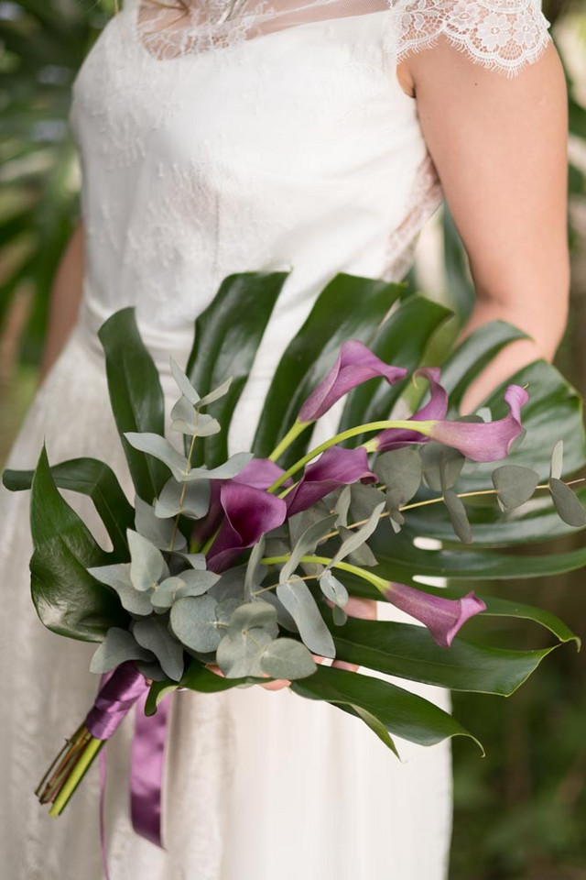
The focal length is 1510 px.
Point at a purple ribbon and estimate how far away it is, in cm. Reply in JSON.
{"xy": [142, 747], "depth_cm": 128.6}
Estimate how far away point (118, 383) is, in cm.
126.1
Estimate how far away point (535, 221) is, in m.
1.309
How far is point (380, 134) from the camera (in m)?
1.338
